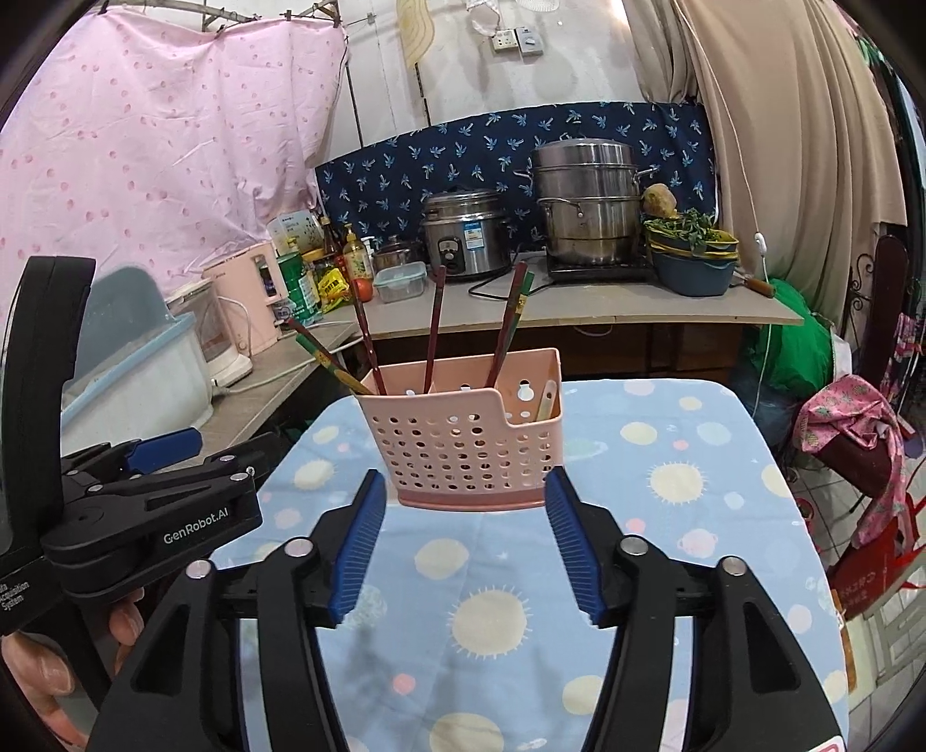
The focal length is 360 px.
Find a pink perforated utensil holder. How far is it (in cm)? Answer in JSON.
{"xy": [463, 440], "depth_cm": 31.7}
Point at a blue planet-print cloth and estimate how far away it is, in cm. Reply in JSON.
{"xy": [666, 521], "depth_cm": 29.1}
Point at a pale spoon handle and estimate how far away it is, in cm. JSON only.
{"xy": [547, 400], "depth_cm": 34.3}
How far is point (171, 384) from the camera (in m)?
0.413
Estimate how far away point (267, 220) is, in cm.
100.2
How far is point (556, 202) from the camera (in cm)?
76.4
